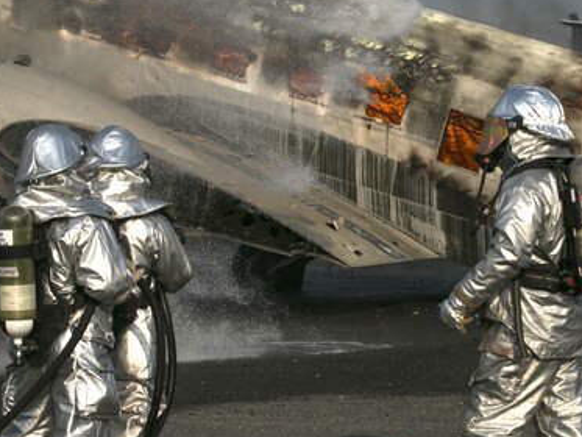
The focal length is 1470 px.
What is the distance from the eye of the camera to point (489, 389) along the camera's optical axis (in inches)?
297

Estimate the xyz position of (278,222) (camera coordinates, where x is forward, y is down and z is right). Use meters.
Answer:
(15.95, 0.04, -0.13)

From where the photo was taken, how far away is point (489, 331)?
765 centimetres

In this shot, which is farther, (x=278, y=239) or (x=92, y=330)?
(x=278, y=239)

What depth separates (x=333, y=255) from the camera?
15.8 metres

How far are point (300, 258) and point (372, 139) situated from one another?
191 cm

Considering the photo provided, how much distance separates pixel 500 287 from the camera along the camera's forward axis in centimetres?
753

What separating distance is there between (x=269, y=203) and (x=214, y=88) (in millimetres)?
2177

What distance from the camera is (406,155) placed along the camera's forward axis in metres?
17.2

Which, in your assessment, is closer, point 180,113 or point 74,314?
point 74,314

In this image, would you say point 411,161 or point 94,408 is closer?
point 94,408

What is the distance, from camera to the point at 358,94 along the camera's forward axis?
1735 centimetres

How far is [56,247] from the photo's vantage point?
25.3 ft

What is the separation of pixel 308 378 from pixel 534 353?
5820 mm

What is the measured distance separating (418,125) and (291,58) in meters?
1.76

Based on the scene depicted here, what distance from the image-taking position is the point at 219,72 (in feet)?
58.5

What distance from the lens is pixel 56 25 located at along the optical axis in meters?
18.5

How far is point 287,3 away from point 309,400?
6.97 meters

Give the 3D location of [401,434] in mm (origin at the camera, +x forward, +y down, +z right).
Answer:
(10532, 1547, 793)

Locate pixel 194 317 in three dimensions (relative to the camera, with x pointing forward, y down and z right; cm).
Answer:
(1718, 115, -112)

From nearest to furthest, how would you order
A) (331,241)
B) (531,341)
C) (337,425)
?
(531,341)
(337,425)
(331,241)

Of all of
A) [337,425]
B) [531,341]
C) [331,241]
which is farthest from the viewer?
[331,241]

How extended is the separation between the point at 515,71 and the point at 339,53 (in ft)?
6.91
